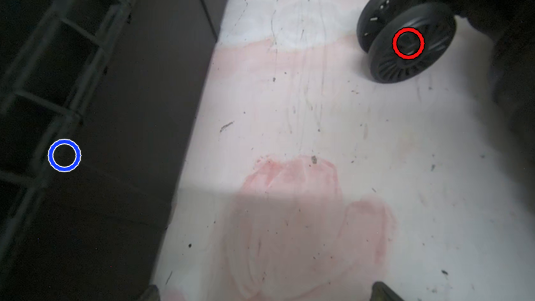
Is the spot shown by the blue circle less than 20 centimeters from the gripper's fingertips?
yes
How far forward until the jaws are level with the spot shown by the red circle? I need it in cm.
Something like 10.4 centimeters.
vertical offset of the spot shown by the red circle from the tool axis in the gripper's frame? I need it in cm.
Move 9.8 centimeters up.
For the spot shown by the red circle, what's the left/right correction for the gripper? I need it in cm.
I'd say 9.5 centimeters to the right.
